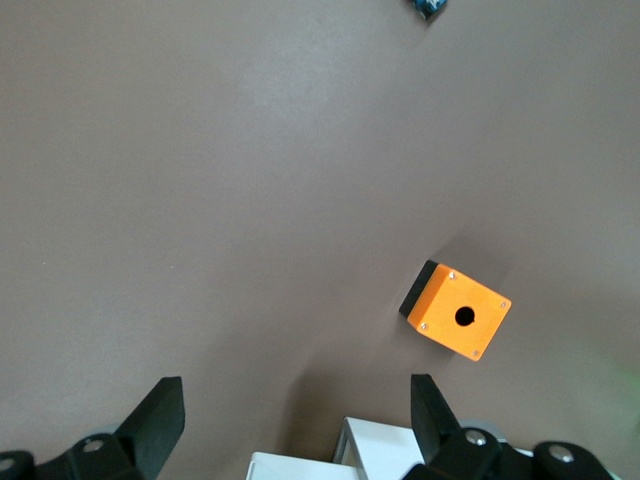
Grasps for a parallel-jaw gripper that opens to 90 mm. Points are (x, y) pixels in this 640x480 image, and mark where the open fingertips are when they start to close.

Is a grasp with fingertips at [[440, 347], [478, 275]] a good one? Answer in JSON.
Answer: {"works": true}

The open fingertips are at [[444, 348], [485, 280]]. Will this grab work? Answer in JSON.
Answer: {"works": true}

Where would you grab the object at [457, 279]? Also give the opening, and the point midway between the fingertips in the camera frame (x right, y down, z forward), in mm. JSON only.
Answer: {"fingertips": [[438, 345], [466, 270]], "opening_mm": 88, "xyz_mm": [142, 72, 421]}

